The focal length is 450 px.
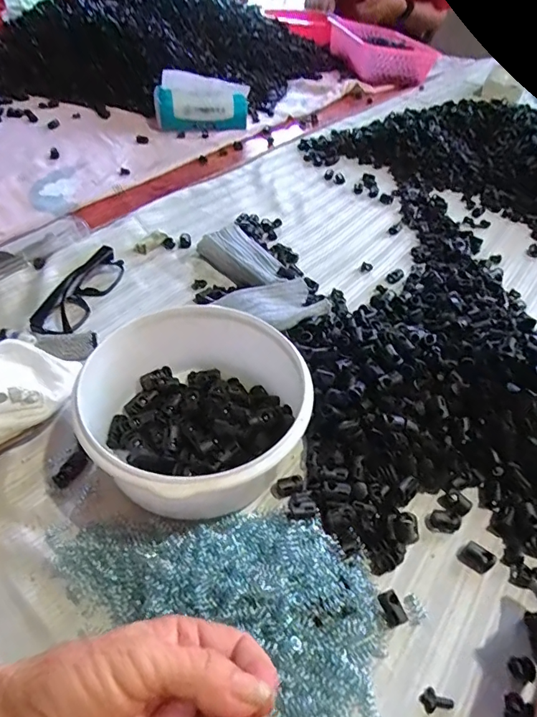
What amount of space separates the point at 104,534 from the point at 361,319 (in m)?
0.30

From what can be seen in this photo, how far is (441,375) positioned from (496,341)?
51 mm

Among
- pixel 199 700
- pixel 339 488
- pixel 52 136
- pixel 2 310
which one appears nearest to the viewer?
pixel 199 700

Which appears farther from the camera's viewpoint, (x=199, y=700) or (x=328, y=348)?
(x=328, y=348)

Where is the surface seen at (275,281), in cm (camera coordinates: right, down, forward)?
(0.7, -8.2, 48.5)

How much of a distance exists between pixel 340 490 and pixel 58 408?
0.23 meters

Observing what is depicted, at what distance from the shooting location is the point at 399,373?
14.76 inches

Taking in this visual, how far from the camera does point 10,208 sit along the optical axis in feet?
2.03

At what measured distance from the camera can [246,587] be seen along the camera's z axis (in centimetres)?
27.5

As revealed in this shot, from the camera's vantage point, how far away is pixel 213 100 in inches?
33.57

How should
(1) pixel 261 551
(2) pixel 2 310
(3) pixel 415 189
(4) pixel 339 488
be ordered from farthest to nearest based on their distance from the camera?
(3) pixel 415 189
(2) pixel 2 310
(4) pixel 339 488
(1) pixel 261 551

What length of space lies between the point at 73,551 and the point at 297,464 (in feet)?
0.56

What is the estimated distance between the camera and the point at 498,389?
0.37m

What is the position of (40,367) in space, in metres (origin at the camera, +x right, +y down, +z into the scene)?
(-0.194, 0.008, 0.386)

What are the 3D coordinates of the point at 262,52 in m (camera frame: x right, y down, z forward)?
(-0.015, -0.771, 1.145)

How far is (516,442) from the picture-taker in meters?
0.36

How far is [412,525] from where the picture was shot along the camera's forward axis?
31.8 centimetres

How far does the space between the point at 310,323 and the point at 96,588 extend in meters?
0.28

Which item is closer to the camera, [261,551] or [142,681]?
[142,681]

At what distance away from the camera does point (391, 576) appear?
0.31m

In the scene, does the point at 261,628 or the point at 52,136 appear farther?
the point at 52,136

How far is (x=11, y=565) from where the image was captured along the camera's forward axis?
298mm

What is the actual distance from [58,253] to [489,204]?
2.031ft
